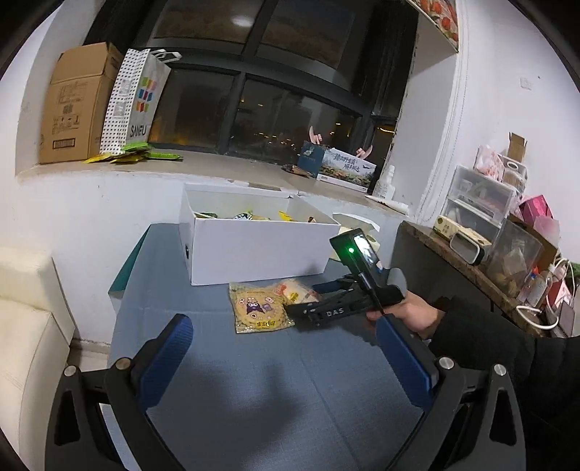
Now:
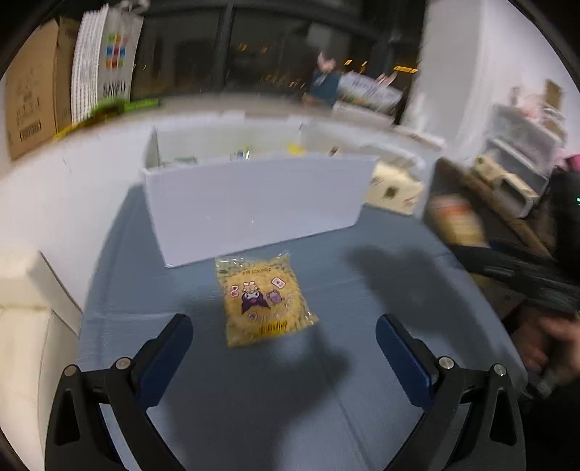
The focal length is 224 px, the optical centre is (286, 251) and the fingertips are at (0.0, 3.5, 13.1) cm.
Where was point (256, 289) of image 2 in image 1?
[255, 301]
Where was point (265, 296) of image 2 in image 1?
[261, 306]
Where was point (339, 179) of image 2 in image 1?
[312, 239]
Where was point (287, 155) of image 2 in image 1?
[279, 220]
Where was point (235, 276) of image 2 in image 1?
[242, 293]
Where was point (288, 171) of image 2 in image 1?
[280, 232]
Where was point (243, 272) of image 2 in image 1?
[247, 291]
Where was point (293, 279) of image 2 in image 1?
[278, 299]
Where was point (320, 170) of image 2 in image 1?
[302, 232]
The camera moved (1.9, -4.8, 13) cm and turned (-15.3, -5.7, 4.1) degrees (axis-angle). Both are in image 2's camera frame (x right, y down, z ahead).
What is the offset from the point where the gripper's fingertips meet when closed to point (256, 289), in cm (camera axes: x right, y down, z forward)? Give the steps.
Same point in image 1: (255, 301)
Lens distortion: small
With the camera's turn undone = (255, 301) rotated by (15.3, 5.7, -4.1) degrees = (279, 241)
Parallax in y = 241 - 289 = -48 px
Pixels from centre = 241 - 251 = -10 px
Depth = (focal length · move down - pixels from centre · move ahead) / parallax = (224 · (-4.8) - (-10) · 13) / (-48) = (-1075.2 - (-130)) / (-48) = -945.2 / (-48) = 19.7 cm
Right of the camera = (x - centre x) · depth / focal length = (256 - 286) · 19.7 / 224 = -2.6 cm
Down from the camera = (y - centre y) · depth / focal length = (289 - 251) · 19.7 / 224 = 3.3 cm
From the fingertips = (right, down, depth) - fingertips = (-2.6, 3.3, 19.7) - (0.0, 3.5, 13.1) = (-2.6, -0.2, 6.6) cm
Between the fingers? no
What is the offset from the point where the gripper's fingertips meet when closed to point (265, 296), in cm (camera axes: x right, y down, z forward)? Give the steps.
Same point in image 1: (261, 306)
Lens distortion: small
With the camera's turn undone = (261, 306) rotated by (15.3, 5.7, -4.1) degrees = (286, 246)
Parallax in y = 246 - 296 = -50 px
Pixels from centre = 246 - 251 = -5 px
Depth = (focal length · move down - pixels from centre · move ahead) / parallax = (224 · (-4.8) - (-5) · 13) / (-50) = (-1075.2 - (-65)) / (-50) = -1010.2 / (-50) = 20.2 cm
Right of the camera ≈ -1.9 cm
Down from the camera ≈ 4.3 cm
From the fingertips = (right, down, depth) - fingertips = (-1.9, 4.3, 20.2) - (0.0, 3.5, 13.1) = (-1.9, 0.8, 7.1) cm
Between the fingers? no
